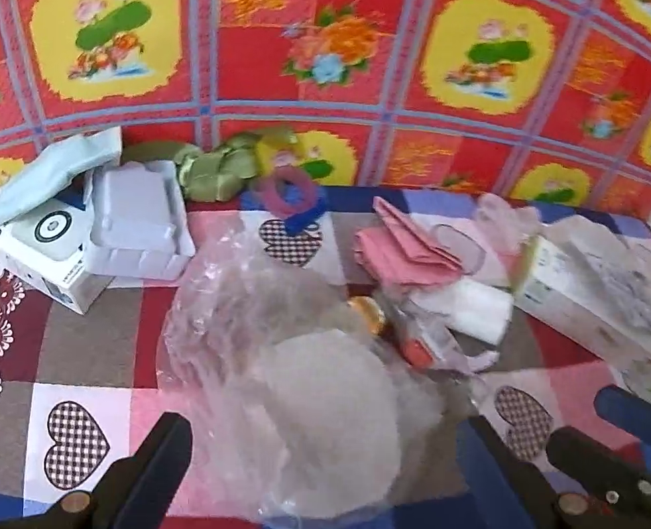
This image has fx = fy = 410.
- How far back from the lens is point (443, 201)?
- 0.379 metres
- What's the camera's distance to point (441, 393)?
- 0.249 metres
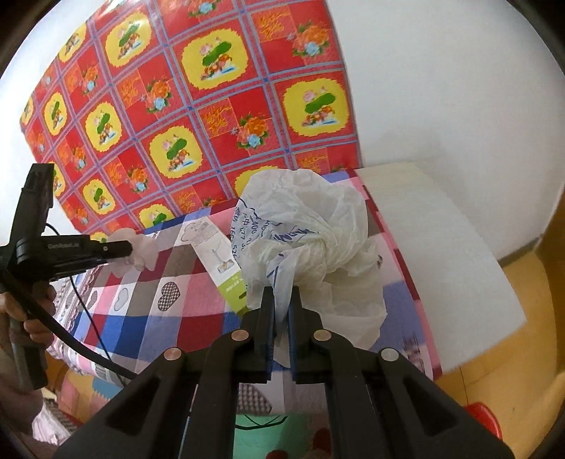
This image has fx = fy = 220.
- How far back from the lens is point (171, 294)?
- 0.326 metres
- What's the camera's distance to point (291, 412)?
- 0.162 metres
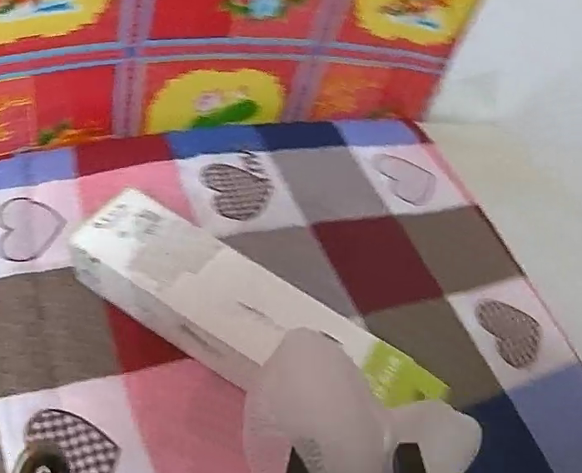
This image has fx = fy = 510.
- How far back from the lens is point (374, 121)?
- 0.466 metres
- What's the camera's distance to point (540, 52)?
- 0.483 metres
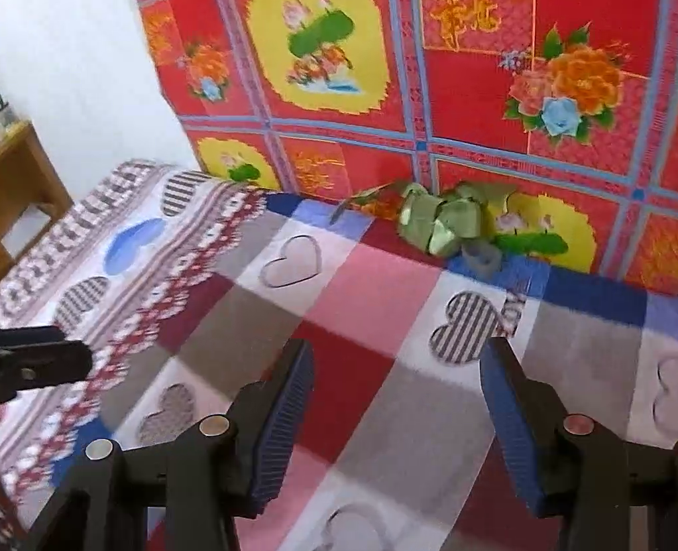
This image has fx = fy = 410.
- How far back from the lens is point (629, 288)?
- 0.231 metres
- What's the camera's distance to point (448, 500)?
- 0.183 metres
